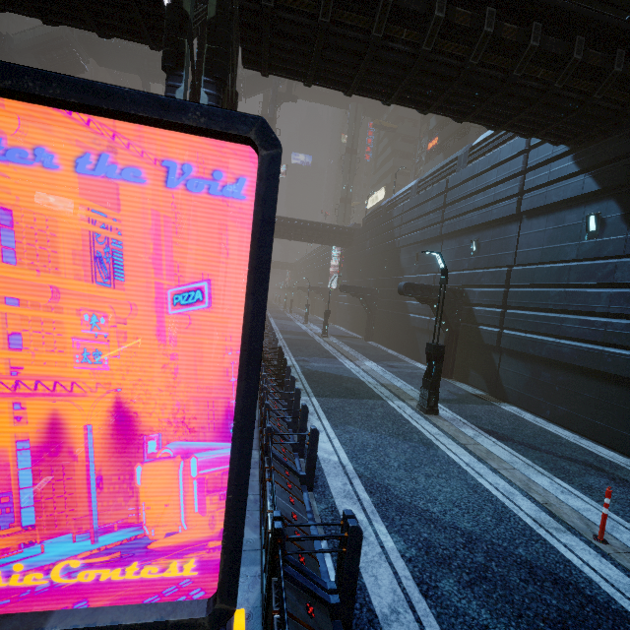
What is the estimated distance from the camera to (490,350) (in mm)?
15047

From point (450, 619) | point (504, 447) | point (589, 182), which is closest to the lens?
point (450, 619)

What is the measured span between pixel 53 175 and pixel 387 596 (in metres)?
67.1

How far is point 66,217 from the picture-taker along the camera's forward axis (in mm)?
8133

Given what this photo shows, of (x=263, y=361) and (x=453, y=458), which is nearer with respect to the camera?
(x=453, y=458)

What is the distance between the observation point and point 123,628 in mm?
2184

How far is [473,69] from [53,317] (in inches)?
482

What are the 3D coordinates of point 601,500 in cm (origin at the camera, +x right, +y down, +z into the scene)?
(626, 405, 687)

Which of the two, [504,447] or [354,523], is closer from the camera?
[354,523]

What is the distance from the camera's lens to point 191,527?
4863 mm

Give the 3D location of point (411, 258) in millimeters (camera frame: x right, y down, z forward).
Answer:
(7282, -4251, 23656)

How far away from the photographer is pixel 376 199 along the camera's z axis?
210ft

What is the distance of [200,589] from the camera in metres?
2.64

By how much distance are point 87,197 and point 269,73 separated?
32.4 metres

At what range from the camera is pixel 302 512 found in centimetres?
492

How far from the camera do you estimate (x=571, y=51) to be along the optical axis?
8.30 m

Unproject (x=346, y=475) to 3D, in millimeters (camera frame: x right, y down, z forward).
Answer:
(663, 3439, 6730)

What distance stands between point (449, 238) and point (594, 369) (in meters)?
11.0

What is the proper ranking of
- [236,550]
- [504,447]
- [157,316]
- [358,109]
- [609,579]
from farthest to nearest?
[358,109] → [504,447] → [157,316] → [609,579] → [236,550]

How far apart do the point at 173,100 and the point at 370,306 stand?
90.0ft

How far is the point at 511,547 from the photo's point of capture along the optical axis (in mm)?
5172

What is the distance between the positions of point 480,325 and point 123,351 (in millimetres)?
15499
